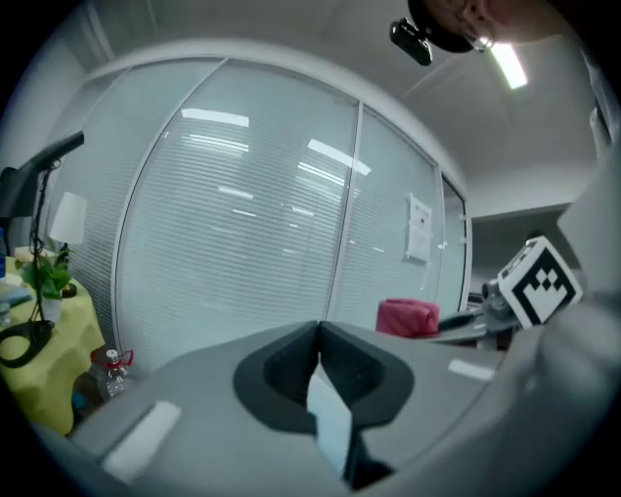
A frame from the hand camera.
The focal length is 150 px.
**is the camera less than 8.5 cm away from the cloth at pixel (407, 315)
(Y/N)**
N

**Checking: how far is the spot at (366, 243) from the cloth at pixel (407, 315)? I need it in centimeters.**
78.5

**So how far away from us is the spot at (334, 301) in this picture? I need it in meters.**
0.803

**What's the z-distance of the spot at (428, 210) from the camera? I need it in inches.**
45.0

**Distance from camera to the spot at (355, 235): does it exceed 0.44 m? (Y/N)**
Y

